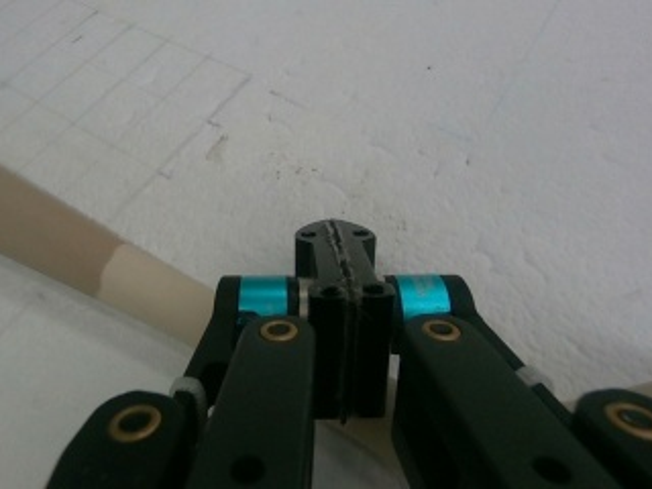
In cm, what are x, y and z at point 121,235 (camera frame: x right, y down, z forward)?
(-5.7, -0.3, 11.9)

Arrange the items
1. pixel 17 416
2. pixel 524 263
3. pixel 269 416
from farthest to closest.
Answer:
1. pixel 524 263
2. pixel 17 416
3. pixel 269 416

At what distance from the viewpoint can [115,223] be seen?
121mm

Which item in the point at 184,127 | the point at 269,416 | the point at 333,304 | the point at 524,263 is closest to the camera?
the point at 269,416

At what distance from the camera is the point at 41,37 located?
0.16m

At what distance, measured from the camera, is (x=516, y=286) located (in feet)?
0.37

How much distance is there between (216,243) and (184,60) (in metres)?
0.08

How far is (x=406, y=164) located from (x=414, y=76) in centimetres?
3.7

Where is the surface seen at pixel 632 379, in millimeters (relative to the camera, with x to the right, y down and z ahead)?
(66, 29, 102)

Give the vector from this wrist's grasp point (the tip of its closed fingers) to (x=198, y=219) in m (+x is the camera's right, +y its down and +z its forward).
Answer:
(-0.034, -0.016, 0.009)

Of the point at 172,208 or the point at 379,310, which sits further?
the point at 172,208

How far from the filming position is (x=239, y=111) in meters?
0.14

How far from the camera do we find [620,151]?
5.22 inches

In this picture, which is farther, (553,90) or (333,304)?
(553,90)

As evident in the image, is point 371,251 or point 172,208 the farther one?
point 172,208

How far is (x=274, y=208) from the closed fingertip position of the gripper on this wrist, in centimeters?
2.5

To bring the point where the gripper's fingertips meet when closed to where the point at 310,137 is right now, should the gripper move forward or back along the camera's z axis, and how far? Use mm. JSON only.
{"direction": "forward", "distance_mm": 23}

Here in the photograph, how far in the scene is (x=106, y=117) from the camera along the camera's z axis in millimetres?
140

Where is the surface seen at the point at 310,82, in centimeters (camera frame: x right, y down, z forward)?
(-0.5, -5.4, 14.8)

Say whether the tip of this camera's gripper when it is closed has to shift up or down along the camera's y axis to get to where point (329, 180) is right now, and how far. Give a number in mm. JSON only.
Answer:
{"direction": "up", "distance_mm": 27}

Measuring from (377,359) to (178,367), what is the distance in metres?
0.05

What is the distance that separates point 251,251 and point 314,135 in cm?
4.4

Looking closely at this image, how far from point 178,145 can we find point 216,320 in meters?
0.08

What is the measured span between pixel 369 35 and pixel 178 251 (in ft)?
0.34

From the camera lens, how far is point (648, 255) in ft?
0.38

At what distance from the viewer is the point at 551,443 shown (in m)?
0.05

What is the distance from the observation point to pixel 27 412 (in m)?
0.10
